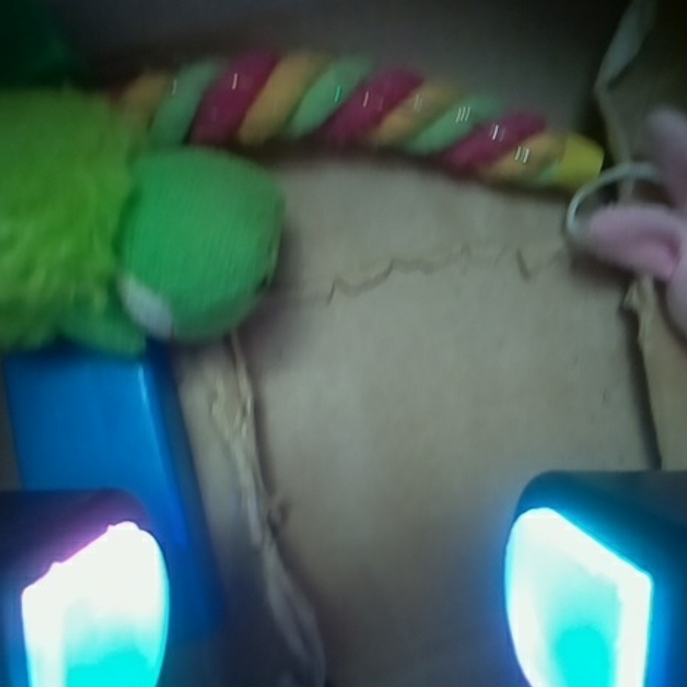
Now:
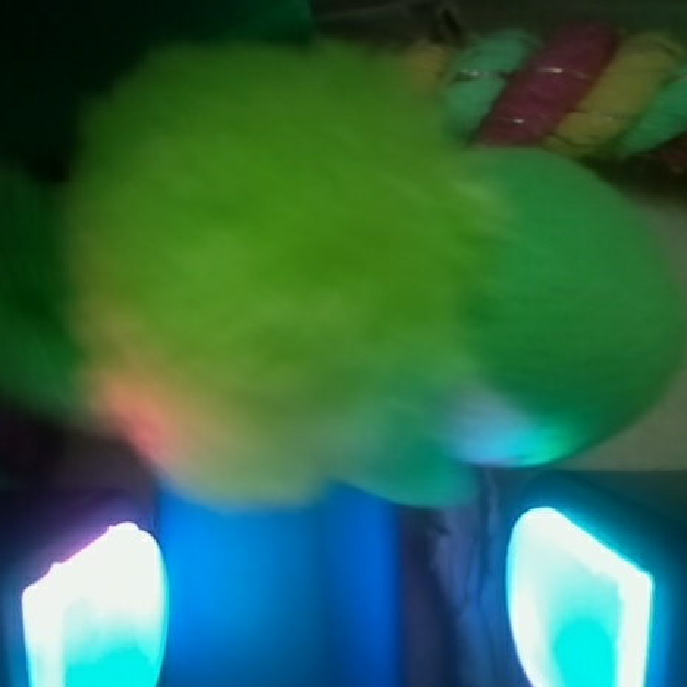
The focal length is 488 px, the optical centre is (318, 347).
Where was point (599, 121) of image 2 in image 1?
[268, 112]
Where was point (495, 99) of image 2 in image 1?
[198, 104]
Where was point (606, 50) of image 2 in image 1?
[267, 68]
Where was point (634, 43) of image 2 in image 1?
[287, 61]
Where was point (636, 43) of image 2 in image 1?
[288, 61]
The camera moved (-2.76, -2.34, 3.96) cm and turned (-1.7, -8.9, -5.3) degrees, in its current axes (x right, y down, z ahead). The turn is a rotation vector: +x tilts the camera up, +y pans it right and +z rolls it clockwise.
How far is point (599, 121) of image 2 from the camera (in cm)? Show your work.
Same point in image 1: (268, 112)
Lens distortion: too large to triangulate
Depth ~ 6.2 cm
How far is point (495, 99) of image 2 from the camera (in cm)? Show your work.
Same point in image 1: (198, 104)
Lens distortion: too large to triangulate
Depth ~ 6.1 cm
